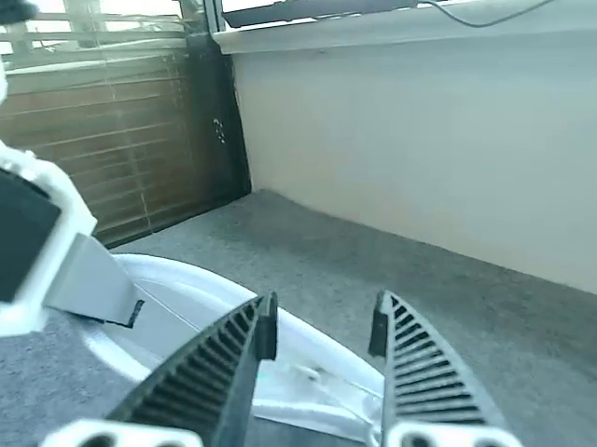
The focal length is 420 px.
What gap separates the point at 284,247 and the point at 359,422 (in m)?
0.368

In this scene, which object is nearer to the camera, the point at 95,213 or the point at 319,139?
the point at 319,139

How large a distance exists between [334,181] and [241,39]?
257 millimetres

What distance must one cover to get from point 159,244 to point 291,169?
236 millimetres

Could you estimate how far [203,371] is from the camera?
3.67 inches

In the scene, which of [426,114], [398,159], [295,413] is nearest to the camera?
[295,413]

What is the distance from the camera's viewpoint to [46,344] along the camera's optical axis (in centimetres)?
43.5

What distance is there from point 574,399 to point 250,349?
30.1cm

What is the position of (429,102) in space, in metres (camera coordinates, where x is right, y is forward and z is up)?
(0.133, 0.468, 0.135)

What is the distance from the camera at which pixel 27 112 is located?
0.586m

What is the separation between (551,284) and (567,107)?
174 mm

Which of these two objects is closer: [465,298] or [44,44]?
[465,298]

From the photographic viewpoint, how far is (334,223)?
0.613 metres

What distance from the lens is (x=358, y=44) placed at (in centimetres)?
49.4

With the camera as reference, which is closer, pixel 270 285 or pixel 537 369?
pixel 537 369

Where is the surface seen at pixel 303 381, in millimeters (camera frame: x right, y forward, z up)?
(-3, 205, -76)

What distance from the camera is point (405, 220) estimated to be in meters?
0.545

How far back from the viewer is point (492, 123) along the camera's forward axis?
0.424 meters

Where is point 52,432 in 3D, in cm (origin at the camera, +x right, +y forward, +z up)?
(-20.2, 33.1, -16.5)

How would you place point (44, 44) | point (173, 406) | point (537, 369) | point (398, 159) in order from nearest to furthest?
point (173, 406) → point (537, 369) → point (398, 159) → point (44, 44)

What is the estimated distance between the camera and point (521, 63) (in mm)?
386

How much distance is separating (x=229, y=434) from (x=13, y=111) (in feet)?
2.148

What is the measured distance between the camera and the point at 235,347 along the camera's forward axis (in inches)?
4.07
